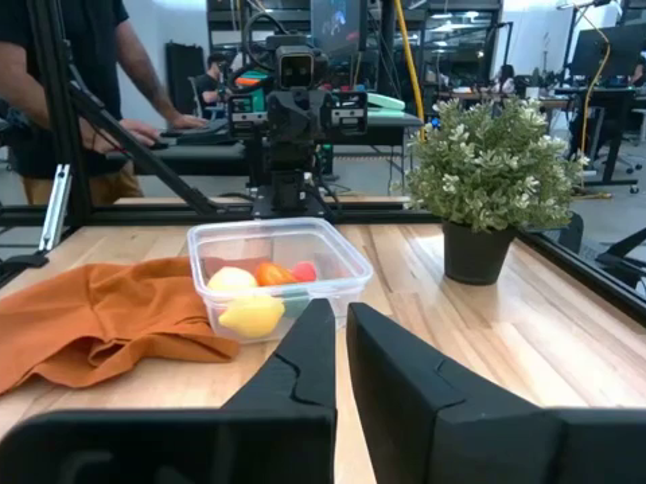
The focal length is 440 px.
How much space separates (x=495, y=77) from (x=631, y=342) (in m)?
4.884

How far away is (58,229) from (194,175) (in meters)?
0.452

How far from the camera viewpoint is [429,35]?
15.684ft

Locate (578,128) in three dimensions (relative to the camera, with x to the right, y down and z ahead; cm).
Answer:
(231.0, -103.4, 417.6)

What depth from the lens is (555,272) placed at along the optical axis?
0.600 metres

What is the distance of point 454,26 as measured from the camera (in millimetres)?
4703

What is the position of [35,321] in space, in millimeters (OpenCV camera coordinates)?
(-286, 80, 411)

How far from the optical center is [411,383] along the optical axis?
6.7cm

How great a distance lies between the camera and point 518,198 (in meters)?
0.448

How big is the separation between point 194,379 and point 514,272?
0.436 metres

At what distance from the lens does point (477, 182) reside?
46.6 cm

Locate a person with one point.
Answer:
(101, 54)

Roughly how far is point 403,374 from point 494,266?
497mm

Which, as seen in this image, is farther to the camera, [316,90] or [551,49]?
[551,49]

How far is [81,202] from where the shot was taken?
0.698m

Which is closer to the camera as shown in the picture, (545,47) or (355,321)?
(355,321)

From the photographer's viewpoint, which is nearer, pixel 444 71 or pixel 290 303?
pixel 290 303

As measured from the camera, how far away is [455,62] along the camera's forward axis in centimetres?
479.1
